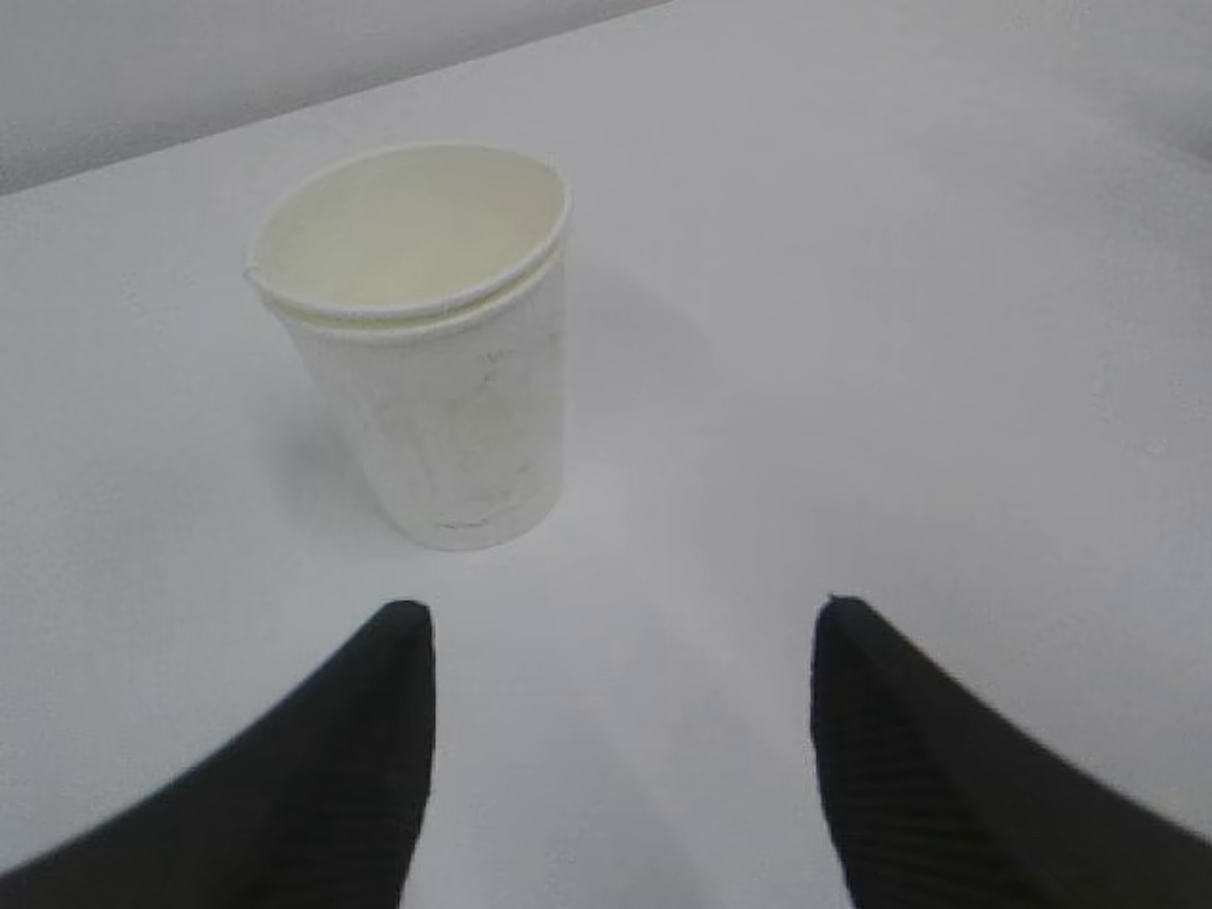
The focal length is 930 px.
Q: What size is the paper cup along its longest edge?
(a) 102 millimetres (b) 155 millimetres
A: a
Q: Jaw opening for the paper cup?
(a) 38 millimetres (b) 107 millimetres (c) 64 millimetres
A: c
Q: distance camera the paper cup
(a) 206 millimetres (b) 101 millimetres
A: a
